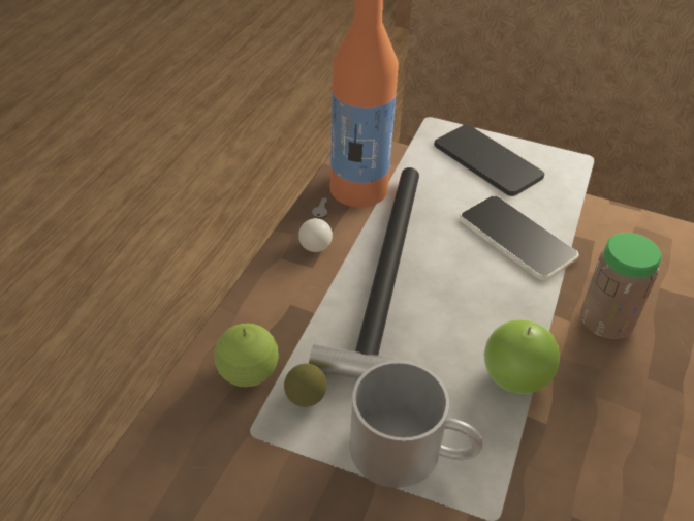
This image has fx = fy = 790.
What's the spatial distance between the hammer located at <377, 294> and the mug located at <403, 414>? 15cm
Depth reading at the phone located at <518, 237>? 97cm
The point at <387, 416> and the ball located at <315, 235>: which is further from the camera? the ball located at <315, 235>
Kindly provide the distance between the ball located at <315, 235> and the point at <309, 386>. 22cm
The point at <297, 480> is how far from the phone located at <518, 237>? 42cm
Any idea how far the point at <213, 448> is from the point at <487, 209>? 47cm
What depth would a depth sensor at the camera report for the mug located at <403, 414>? 79cm
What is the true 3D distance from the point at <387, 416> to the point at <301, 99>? 184cm
